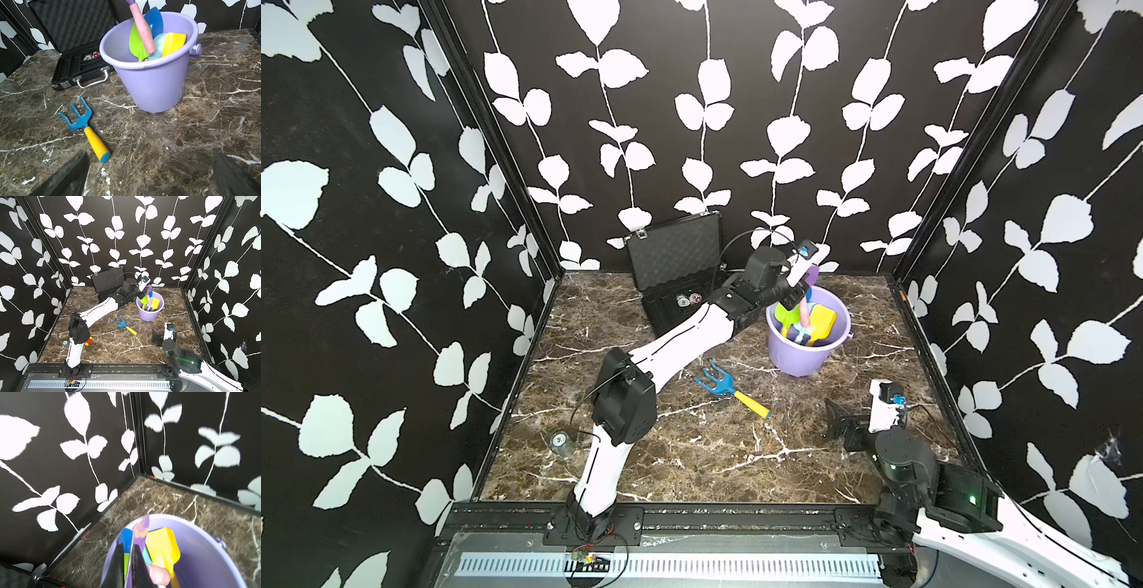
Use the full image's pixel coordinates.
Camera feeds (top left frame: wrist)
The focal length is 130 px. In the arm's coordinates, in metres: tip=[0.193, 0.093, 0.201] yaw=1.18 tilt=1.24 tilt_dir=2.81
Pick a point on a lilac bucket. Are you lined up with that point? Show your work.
Lilac bucket: at (155, 85)
Where the gripper would land if lowered vertically: (170, 195)
Gap right in the picture ≈ -0.003 m
Gap up in the picture ≈ 0.150 m
Picture right, in the arm's axes = (cos(yaw), sin(yaw)) = (cos(1.18), sin(1.18)) = (0.381, 0.925)
Picture up, in the arm's axes = (-sin(yaw), cos(yaw)) = (-0.925, 0.381)
Move = gap right · picture right + gap up · picture up = -0.003 · (0.381, 0.925) + 0.150 · (-0.925, 0.381) = (-0.140, 0.054) m
Goal = tip + move = (0.193, 0.093) + (-0.140, 0.054) = (0.053, 0.147) m
Length of the move = √((-0.140)² + 0.054²) = 0.150 m
Lined up (within 0.02 m)? 0.150 ≥ 0.02, so no
